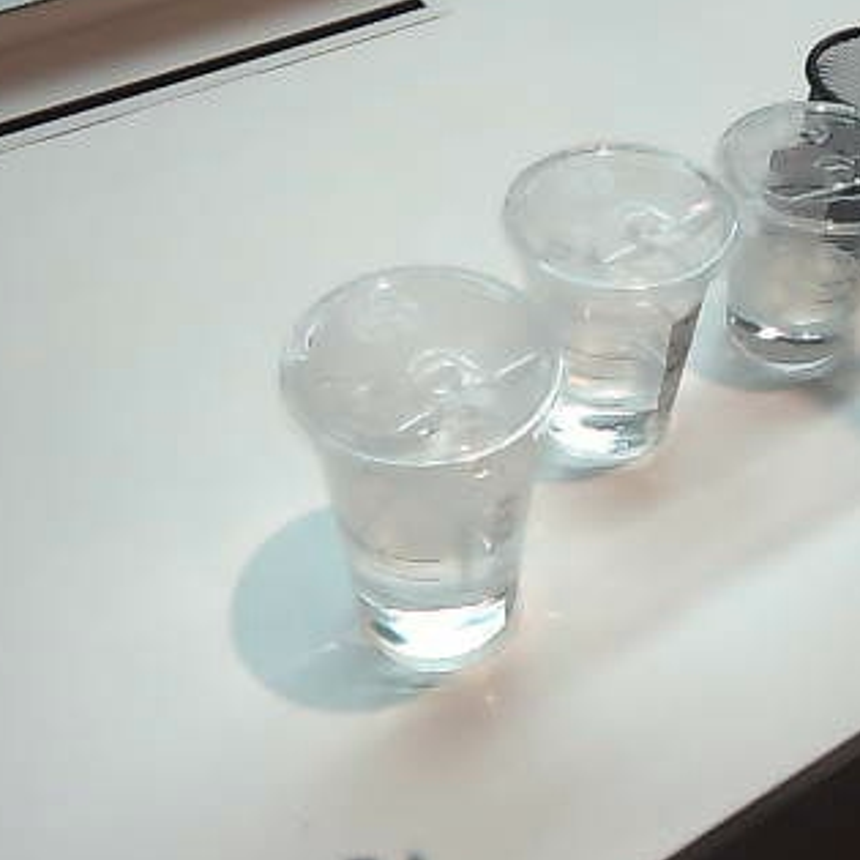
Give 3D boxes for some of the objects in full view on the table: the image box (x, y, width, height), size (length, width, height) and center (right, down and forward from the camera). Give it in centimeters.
clear plastic cup: [281, 268, 279, 404], [8.9, 8.0, 15.0], [0.0, 2.7, 46.6] cm

